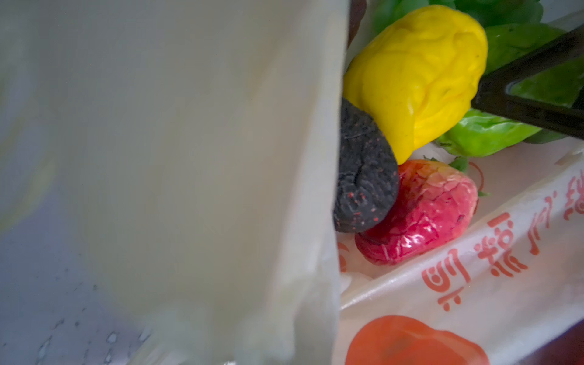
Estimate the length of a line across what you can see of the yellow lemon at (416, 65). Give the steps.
Actual size ≈ 6.0 cm
Opposite edges: (386, 27), (460, 120)
Size in pixels = sqrt((460 - 386)^2 + (120 - 27)^2) = 119 px
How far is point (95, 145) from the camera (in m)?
0.103
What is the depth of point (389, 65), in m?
0.093
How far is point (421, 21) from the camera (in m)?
0.095
